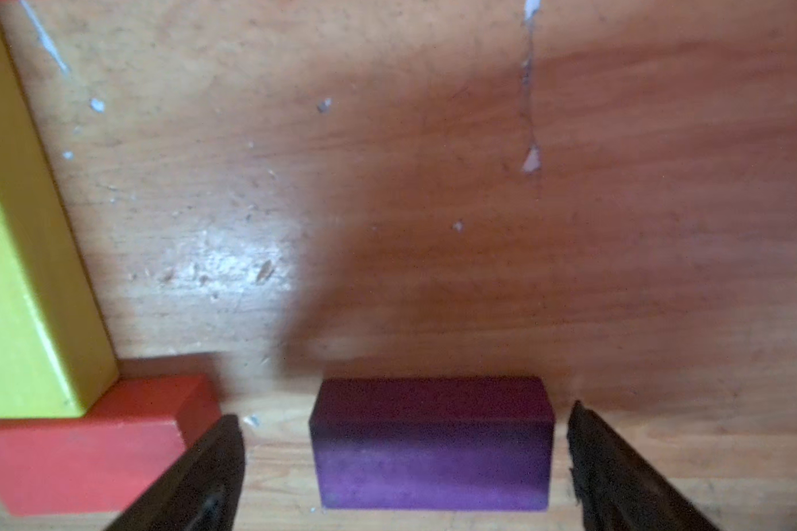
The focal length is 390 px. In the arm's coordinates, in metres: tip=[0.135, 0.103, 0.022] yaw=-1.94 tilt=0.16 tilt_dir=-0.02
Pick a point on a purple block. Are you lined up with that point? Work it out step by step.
Purple block: pixel (430, 450)
Where the gripper would land: (410, 435)
Error right in the picture ~ 0.005 m
Error up in the picture ~ -0.001 m
Picture right, in the arm's axes = (cos(yaw), sin(yaw)) = (cos(-1.94), sin(-1.94)) = (-0.361, -0.933)
Picture up, in the arm's axes = (-sin(yaw), cos(yaw)) = (0.933, -0.361)
Move = error right * picture right + error up * picture up = 0.005 * (-0.361, -0.933) + (-0.001) * (0.933, -0.361) = (-0.003, -0.004) m
Goal = tip + move = (0.135, 0.103) + (-0.003, -0.004) = (0.132, 0.099) m
Length of the move = sqrt((-0.003)**2 + (-0.004)**2) = 0.005 m
Lined up (within 0.02 m)? 0.005 < 0.02, so yes
